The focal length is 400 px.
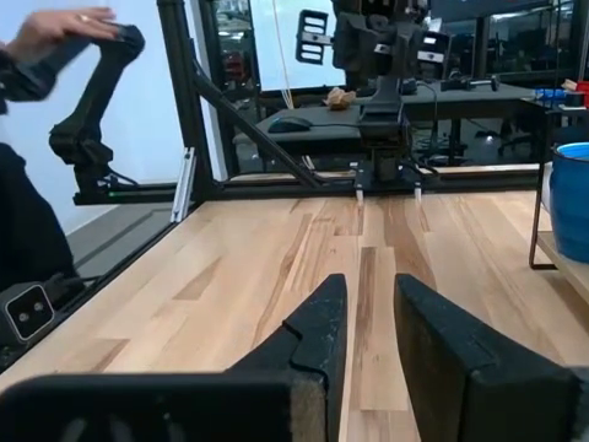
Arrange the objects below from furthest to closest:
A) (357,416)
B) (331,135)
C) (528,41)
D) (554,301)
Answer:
(528,41), (331,135), (554,301), (357,416)

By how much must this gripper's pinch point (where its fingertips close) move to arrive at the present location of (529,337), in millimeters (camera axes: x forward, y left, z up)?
(231, -190, -86)

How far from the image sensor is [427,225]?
0.592 meters

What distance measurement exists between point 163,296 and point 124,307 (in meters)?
0.042

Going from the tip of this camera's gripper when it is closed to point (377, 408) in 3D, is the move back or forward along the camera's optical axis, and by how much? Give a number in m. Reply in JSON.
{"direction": "forward", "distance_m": 0.184}

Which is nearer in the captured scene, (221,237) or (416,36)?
(416,36)

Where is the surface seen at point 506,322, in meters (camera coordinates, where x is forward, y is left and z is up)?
(0.362, -0.203, -0.097)

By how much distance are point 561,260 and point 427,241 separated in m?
0.189

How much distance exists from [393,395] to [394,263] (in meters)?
0.215

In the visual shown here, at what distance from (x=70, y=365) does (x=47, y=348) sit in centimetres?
4.8

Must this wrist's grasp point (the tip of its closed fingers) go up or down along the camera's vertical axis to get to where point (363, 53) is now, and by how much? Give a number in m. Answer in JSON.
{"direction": "up", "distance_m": 0.206}

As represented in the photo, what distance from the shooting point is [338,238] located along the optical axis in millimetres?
583

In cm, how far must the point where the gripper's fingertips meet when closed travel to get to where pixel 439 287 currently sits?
35.6

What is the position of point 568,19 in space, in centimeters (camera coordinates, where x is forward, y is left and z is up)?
(248.3, -184.2, 136.0)

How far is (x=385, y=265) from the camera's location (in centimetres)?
49.2

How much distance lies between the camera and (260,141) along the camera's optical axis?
0.761m

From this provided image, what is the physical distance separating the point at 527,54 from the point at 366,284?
297.3cm

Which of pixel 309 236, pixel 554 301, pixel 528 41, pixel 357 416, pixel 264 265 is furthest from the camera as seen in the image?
pixel 528 41

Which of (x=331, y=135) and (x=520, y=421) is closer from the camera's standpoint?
(x=520, y=421)

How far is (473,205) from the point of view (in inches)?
25.59

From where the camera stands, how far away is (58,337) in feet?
1.410

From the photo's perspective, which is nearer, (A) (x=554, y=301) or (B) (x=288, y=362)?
(B) (x=288, y=362)

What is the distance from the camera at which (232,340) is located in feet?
1.278

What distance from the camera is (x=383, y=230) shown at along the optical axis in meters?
0.595

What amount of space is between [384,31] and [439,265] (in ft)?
0.940

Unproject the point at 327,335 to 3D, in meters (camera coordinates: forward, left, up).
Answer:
(0.069, -0.006, -0.020)

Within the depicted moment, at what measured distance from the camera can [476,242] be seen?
52.2cm
